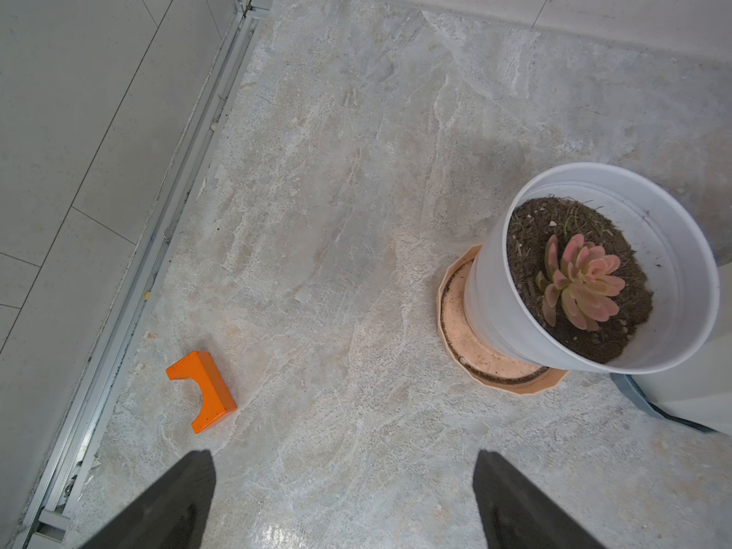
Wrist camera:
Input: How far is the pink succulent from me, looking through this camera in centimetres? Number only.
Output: 22.0
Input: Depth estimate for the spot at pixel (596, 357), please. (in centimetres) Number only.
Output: 22.5
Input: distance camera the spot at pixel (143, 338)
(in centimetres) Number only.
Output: 28.2
